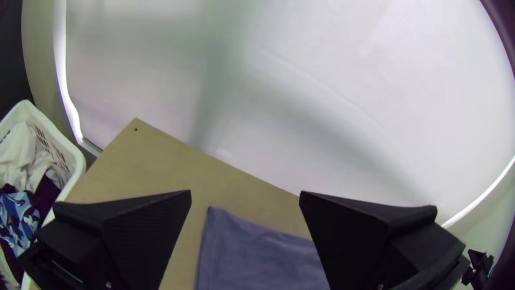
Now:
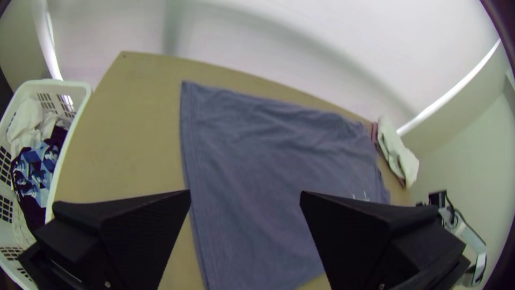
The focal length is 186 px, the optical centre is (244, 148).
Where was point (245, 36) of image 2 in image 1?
[305, 141]
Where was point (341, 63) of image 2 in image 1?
[401, 181]
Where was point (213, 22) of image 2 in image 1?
[267, 113]
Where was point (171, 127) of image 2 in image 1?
[182, 277]
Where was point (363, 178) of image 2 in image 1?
out of view
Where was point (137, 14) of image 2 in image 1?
[161, 69]
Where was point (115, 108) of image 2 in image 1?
hidden
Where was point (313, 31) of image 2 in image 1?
[387, 146]
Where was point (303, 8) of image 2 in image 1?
[388, 117]
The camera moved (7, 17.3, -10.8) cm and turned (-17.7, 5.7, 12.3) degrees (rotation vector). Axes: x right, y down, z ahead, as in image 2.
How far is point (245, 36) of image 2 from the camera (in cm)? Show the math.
Match in image 1: (305, 141)
Lens distortion: too large to triangulate
Depth ≈ 46.9 cm
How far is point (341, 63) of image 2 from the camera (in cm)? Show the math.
Match in image 1: (401, 181)
Lens distortion: too large to triangulate
Depth ≈ 53.3 cm
